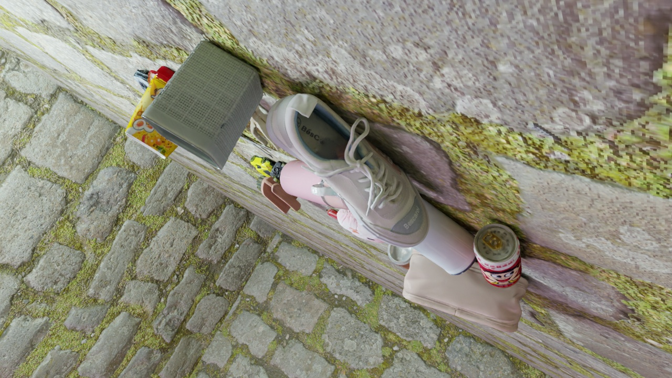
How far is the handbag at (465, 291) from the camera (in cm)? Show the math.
Opposite edges: (404, 277), (520, 306)
Actual span parallel to the image plane ≈ 21.5 cm
Span in the image = √((520 - 404)² + (306 - 277)²) = 120 px
Focal length ≈ 480 px
Distance = focal length × actual span / span in the image = 480 × 21.5 / 120 = 86.0 cm
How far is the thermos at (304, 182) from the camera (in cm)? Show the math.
Opposite edges: (291, 160), (344, 209)
Actual span parallel to the image plane ≈ 11.5 cm
Span in the image = √((344 - 291)² + (209 - 160)²) = 72 px
Distance = focal length × actual span / span in the image = 480 × 11.5 / 72 = 76.7 cm
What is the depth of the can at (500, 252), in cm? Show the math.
Opposite edges: (497, 223), (497, 286)
Actual span parallel to the image plane ≈ 8.1 cm
Span in the image = 286 - 223 = 63 px
Distance = focal length × actual span / span in the image = 480 × 8.1 / 63 = 61.7 cm
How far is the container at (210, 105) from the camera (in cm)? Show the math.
Opposite edges: (232, 55), (178, 146)
Actual span parallel to the image plane ≈ 12.4 cm
Span in the image = √((232 - 178)² + (146 - 55)²) = 106 px
Distance = focal length × actual span / span in the image = 480 × 12.4 / 106 = 56.2 cm
